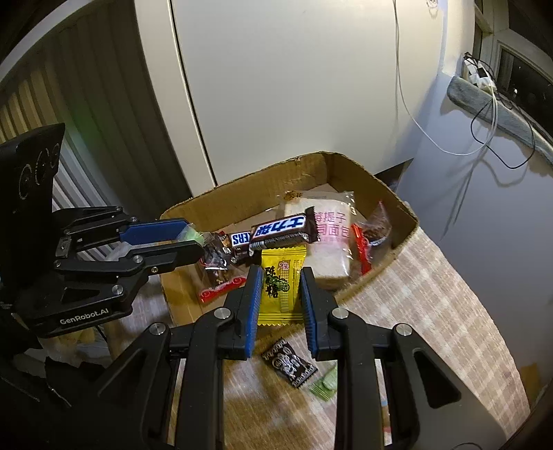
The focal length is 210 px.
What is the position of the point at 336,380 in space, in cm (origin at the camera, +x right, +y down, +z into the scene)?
(5.7, 15.4, 15.6)

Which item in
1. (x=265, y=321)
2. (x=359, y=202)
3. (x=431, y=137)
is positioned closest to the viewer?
(x=265, y=321)

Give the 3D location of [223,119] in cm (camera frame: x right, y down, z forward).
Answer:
(-7.3, -13.6, 26.4)

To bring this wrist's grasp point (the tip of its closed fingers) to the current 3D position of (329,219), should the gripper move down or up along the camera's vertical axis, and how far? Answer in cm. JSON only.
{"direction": "up", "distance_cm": 3.6}

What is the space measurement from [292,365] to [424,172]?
70.0 cm

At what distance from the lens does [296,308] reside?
11.2cm

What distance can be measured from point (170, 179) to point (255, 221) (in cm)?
24.7

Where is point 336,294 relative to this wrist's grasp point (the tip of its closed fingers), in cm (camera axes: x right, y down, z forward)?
(4.6, 2.3, 2.7)

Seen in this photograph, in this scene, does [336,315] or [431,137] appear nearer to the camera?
[336,315]

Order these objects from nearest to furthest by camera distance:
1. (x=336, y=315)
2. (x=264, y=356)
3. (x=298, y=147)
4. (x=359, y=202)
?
(x=336, y=315), (x=264, y=356), (x=359, y=202), (x=298, y=147)

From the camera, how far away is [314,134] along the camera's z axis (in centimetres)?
35.7

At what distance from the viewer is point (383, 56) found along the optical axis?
0.925 ft

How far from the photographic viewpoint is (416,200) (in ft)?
2.153

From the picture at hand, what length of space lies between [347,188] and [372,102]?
0.728 feet

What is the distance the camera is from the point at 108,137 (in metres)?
0.287

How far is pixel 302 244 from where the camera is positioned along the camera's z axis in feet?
0.695

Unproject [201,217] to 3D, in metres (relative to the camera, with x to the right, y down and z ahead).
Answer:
(-0.095, -0.002, 0.257)

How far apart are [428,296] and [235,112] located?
0.346 metres

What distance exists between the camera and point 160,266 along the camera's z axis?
12.0cm

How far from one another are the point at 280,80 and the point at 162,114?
0.547 ft

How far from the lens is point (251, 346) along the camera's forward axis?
7.0 cm

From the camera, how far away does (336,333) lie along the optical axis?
72 mm

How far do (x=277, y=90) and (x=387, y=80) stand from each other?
0.848 ft

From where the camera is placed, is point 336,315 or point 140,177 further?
point 140,177

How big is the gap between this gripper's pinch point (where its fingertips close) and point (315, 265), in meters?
0.086

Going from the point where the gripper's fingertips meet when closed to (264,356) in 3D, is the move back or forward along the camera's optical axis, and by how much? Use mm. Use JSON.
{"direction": "forward", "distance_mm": 47}

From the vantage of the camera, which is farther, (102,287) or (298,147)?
(298,147)
